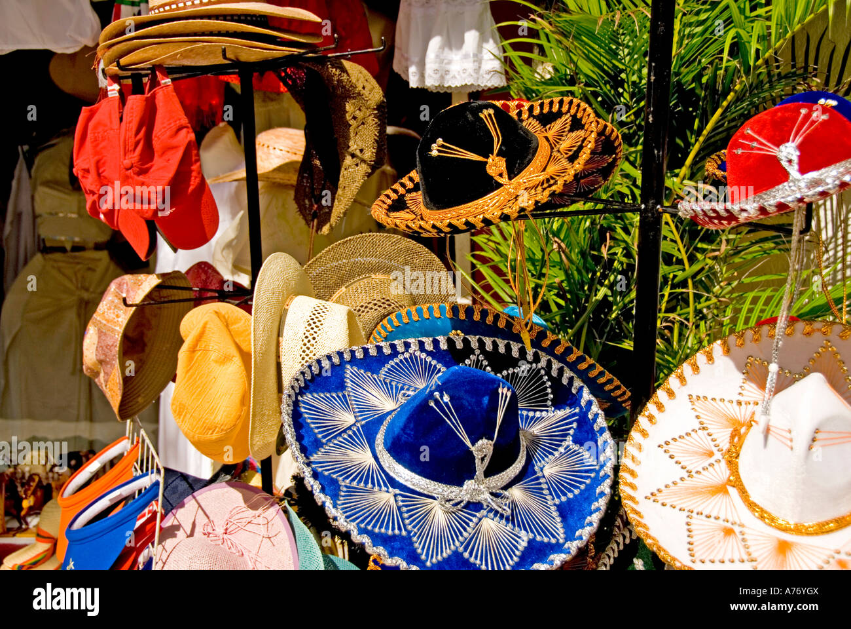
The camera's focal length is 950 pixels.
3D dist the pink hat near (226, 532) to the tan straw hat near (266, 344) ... 0.36 m
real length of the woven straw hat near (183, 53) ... 0.32 m
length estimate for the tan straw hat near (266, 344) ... 0.34 m
